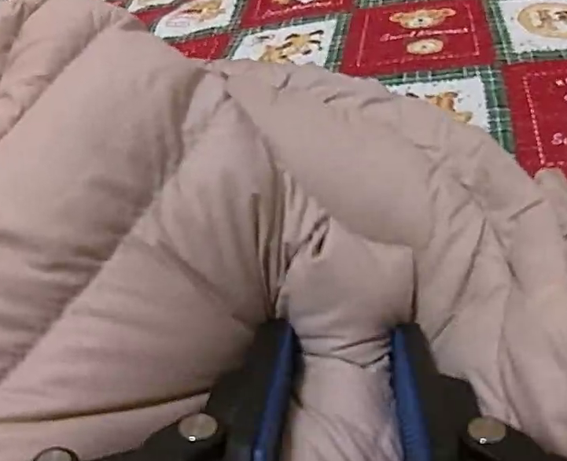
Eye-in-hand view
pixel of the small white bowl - Not in view
coat in frame - YES
